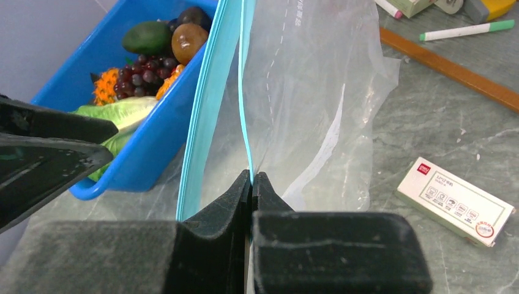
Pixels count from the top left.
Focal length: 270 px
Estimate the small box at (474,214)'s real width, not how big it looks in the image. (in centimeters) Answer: roughly 5.9 centimeters
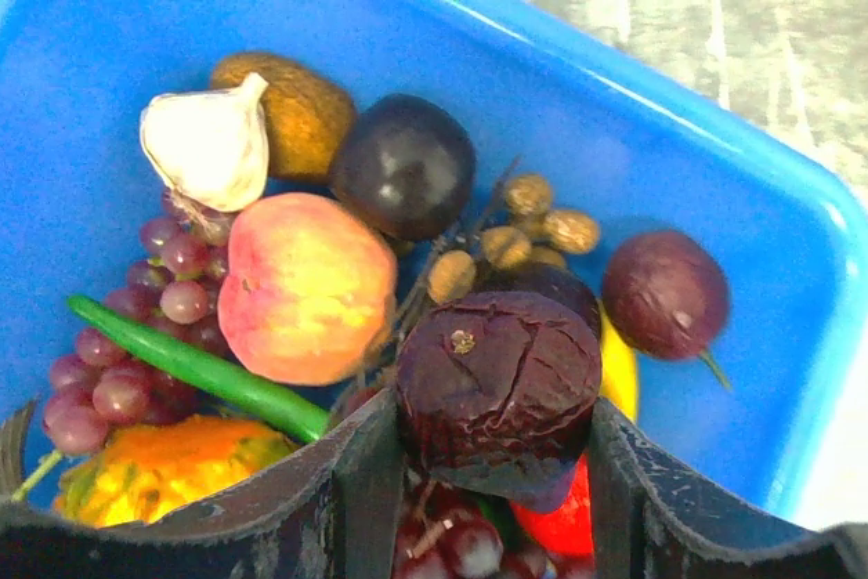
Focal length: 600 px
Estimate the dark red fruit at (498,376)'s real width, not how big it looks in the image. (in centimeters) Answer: roughly 4.5 centimeters
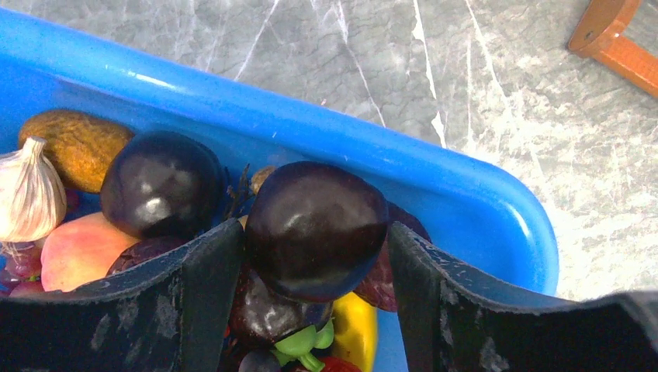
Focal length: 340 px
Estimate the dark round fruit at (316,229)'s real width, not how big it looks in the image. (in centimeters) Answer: roughly 5.4 centimeters
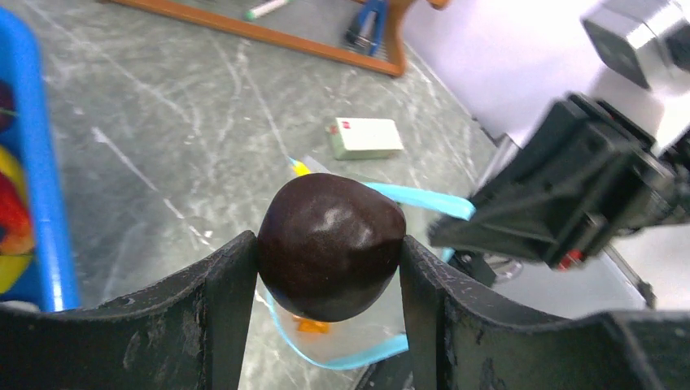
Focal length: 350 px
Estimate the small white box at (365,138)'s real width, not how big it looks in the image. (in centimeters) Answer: roughly 6.4 centimeters
